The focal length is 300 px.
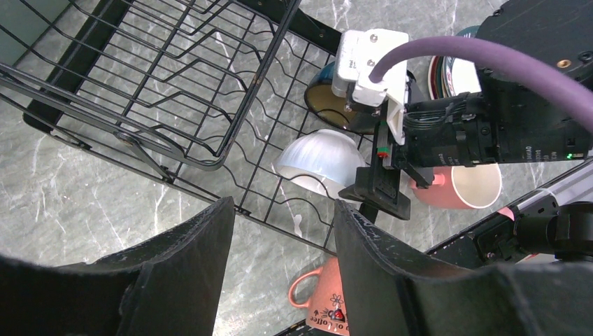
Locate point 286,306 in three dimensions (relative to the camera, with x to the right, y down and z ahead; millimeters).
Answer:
(-13, 186, 410)

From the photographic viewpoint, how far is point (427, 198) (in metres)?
0.453

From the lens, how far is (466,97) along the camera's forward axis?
221mm

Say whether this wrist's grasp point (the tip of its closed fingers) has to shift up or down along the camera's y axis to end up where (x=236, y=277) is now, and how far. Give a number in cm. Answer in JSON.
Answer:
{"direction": "down", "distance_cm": 12.5}

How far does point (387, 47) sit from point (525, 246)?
48.3 centimetres

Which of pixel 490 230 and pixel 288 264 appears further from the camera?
pixel 490 230

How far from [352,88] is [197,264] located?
149 mm

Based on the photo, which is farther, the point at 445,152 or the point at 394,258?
the point at 445,152

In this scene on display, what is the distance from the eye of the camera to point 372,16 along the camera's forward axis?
1.723 ft

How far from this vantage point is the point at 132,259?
7.4 cm

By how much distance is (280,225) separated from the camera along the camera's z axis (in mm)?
426

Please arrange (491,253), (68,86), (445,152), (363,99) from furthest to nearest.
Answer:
(491,253) → (68,86) → (445,152) → (363,99)

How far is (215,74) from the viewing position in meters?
0.436

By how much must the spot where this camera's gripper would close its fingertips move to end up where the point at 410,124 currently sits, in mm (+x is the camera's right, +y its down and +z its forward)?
(96, -53, 88)

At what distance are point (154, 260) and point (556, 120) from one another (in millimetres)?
218

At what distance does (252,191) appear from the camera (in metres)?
0.421

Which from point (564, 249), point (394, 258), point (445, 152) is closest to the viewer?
point (394, 258)

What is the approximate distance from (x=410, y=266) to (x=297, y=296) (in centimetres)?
37.9

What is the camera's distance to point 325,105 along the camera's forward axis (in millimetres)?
423

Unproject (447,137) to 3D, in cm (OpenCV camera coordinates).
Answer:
(11.3, -2.4, 22.2)

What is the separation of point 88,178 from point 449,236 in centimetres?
53.5

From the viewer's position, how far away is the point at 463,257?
491 millimetres

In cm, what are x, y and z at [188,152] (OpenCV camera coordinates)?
(-14.3, -2.4, 40.2)

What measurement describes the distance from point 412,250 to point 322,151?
25.2 cm

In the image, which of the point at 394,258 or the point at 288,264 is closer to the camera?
the point at 394,258

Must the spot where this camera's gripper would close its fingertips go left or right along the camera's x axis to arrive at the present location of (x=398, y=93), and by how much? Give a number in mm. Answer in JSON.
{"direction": "right", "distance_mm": 71}

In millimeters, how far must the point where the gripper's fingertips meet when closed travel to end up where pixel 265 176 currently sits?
284
